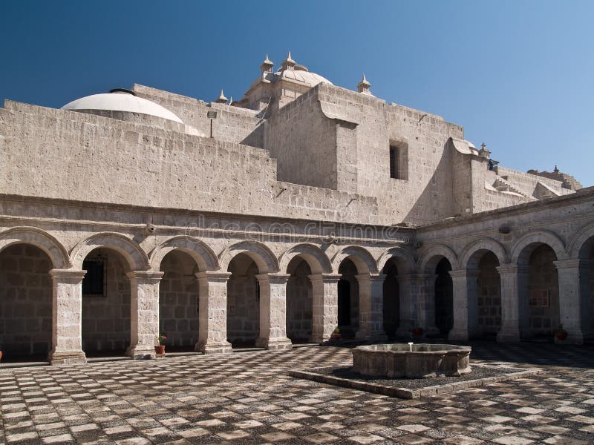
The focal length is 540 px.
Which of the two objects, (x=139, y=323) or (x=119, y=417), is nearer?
(x=119, y=417)

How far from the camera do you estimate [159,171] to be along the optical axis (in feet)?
52.5

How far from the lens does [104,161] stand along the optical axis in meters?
15.2

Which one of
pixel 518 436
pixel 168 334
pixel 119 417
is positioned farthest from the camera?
pixel 168 334

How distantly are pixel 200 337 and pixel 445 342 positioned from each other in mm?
7291

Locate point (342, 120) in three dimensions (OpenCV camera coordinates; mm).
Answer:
(1714, -3832, 20188)

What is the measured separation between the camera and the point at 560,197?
555 inches

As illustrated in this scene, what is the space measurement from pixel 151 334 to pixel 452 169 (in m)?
16.0

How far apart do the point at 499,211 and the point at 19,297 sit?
44.6ft

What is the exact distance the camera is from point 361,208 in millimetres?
19469

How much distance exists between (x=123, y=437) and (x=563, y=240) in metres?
12.4

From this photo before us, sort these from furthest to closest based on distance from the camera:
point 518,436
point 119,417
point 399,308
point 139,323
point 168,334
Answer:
point 399,308, point 168,334, point 139,323, point 119,417, point 518,436

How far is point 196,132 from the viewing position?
19.4 metres

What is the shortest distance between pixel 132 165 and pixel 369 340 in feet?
30.0

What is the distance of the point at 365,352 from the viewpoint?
9.49m

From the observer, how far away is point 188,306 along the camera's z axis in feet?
55.2

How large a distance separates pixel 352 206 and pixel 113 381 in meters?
11.4

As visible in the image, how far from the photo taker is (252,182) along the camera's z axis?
17.4m

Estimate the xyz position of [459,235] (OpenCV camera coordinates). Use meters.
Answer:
(5.22, 0.42, 17.22)

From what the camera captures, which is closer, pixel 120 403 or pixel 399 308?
pixel 120 403

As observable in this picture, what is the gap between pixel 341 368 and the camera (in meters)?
10.4

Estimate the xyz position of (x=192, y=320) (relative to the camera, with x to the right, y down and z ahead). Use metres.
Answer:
(-3.26, 3.05, 16.83)
